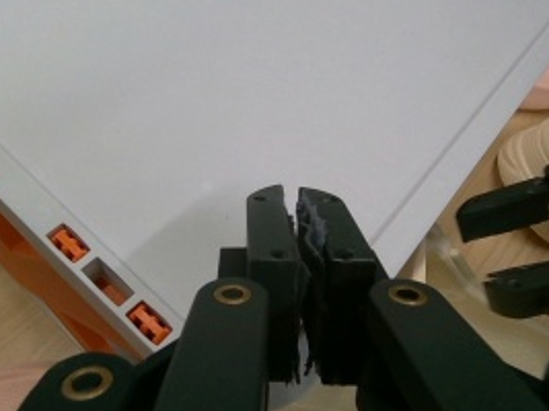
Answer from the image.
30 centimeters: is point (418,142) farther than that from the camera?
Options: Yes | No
No

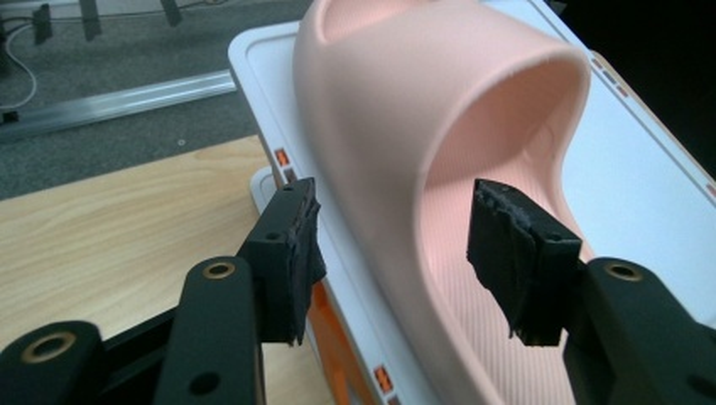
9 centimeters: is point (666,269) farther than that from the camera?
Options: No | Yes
Yes

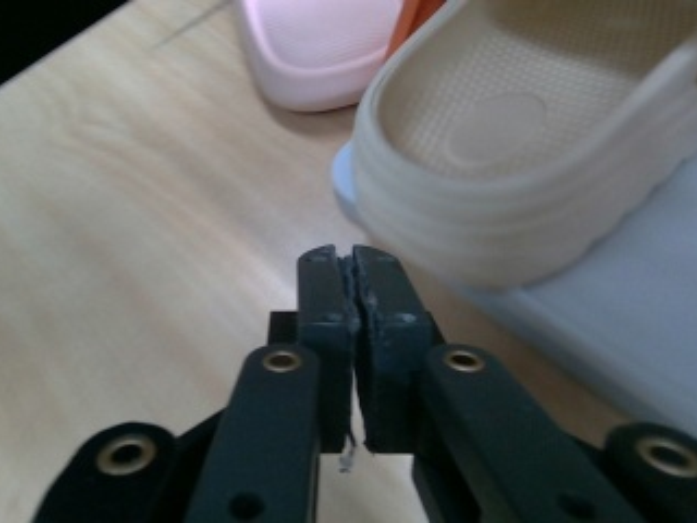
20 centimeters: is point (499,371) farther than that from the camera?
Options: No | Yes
No

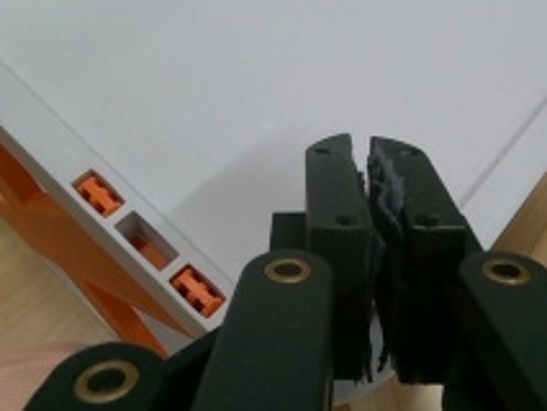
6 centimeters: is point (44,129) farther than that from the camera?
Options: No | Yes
Yes

